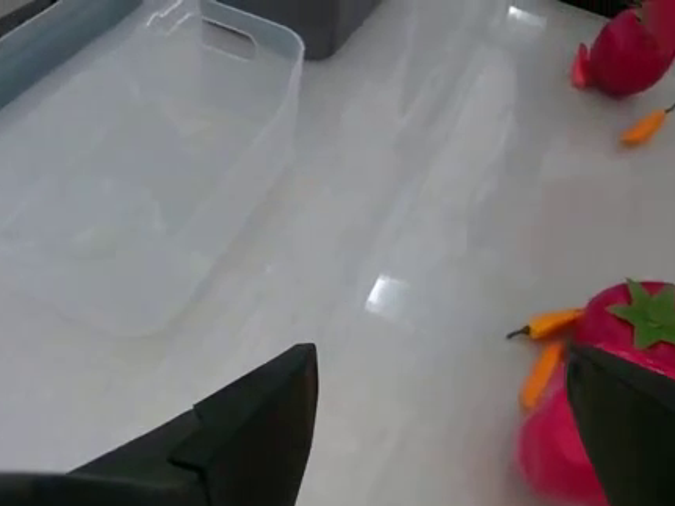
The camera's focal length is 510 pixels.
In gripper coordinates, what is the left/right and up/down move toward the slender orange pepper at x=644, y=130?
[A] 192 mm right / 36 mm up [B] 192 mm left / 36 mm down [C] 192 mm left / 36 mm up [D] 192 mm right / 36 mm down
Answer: [A] 192 mm right / 36 mm up
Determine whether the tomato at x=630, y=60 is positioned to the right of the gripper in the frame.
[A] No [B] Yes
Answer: [B] Yes
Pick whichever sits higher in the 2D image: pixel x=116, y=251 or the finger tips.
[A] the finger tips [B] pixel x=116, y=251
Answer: [B] pixel x=116, y=251
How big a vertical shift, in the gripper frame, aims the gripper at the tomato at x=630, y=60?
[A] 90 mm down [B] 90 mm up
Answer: [B] 90 mm up
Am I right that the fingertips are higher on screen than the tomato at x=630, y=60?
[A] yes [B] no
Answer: [B] no
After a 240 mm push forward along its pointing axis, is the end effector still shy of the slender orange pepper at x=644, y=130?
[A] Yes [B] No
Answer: [A] Yes
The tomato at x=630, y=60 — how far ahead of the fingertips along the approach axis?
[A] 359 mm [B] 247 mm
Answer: [A] 359 mm
